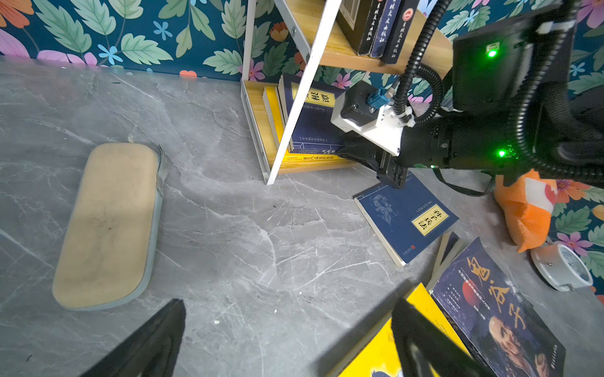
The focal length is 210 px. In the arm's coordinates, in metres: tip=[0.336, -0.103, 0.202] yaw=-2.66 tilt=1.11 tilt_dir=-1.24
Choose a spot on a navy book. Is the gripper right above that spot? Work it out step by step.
Navy book: at (407, 217)
Where the gripper would land: (239, 337)
Gap right in the picture ≈ 0.284 m
Gap up in the picture ≈ 0.175 m
Picture right, in the arm's axes = (cos(yaw), sin(yaw)) = (cos(-2.66), sin(-2.66)) = (-0.886, -0.463)
Picture up, in the arm's axes = (-sin(yaw), cos(yaw)) = (0.463, -0.886)
Move = gap right × picture right + gap up × picture up = 0.284 × (-0.886, -0.463) + 0.175 × (0.463, -0.886) = (-0.171, -0.287) m
Goal = tip + move = (0.336, -0.103) + (-0.171, -0.287) = (0.165, -0.390) m
Distance to move = √((-0.171)² + (-0.287)²) = 0.334 m
Lined up (within 0.02 m)? 0.334 ≥ 0.02, so no
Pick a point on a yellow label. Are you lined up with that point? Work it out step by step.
Yellow label: at (426, 221)
Where the gripper would land: (239, 337)
Gap right in the picture ≈ 0.325 m
Gap up in the picture ≈ 0.172 m
Picture right, in the arm's axes = (cos(yaw), sin(yaw)) = (cos(-2.66), sin(-2.66)) = (-0.886, -0.463)
Picture up, in the arm's axes = (-sin(yaw), cos(yaw)) = (0.463, -0.886)
Move = gap right × picture right + gap up × picture up = 0.325 × (-0.886, -0.463) + 0.172 × (0.463, -0.886) = (-0.208, -0.303) m
Goal = tip + move = (0.336, -0.103) + (-0.208, -0.303) = (0.128, -0.406) m
Distance to move = √((-0.208)² + (-0.303)²) = 0.368 m
Lined up (within 0.02 m)? 0.368 ≥ 0.02, so no
